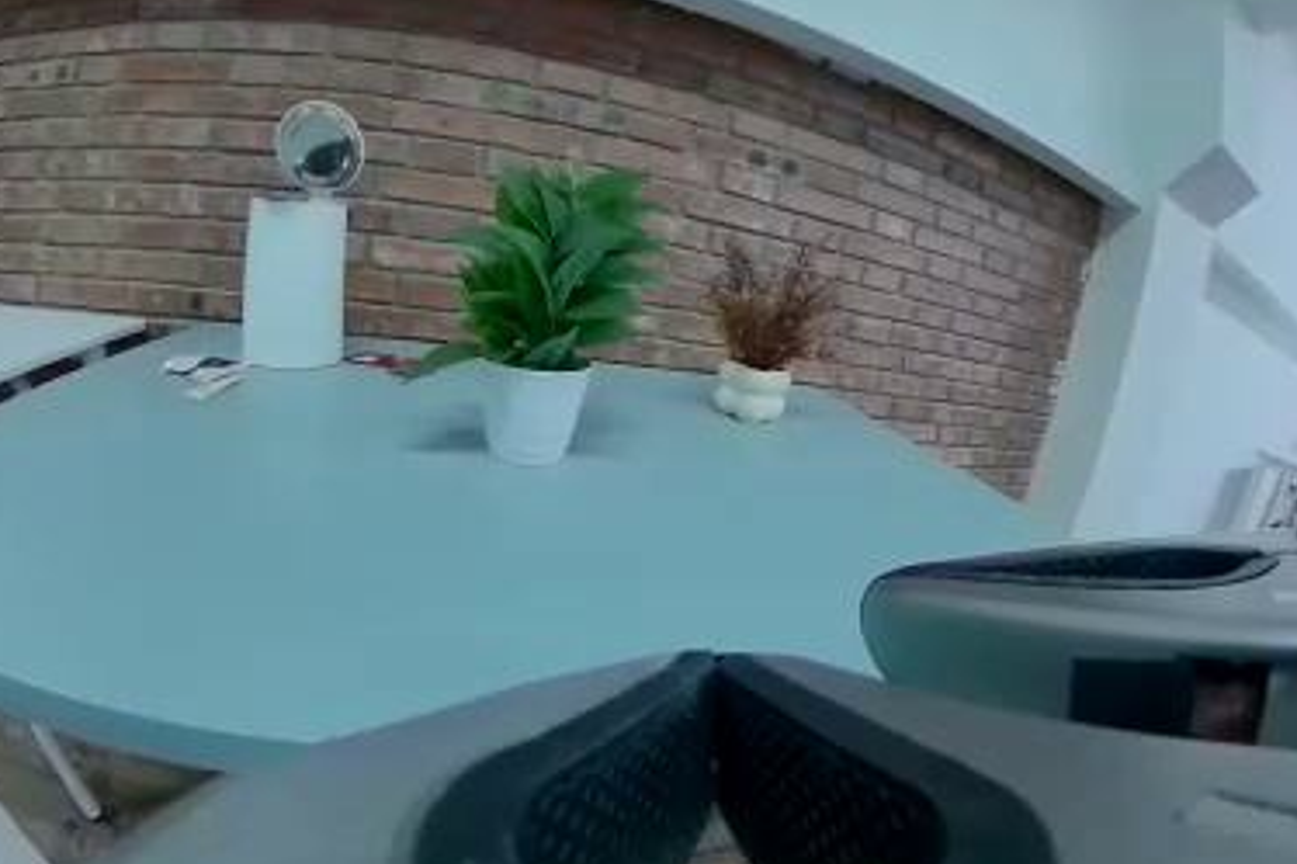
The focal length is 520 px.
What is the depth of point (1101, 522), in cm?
134.5
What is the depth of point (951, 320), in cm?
118.3
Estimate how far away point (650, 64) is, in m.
0.814
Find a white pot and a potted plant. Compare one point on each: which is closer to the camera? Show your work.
White pot: pixel (532, 411), depth ~ 43.9 cm
Potted plant: pixel (553, 275), depth ~ 39.3 cm
Compare the depths: 39.3 < 43.9
Closer: potted plant
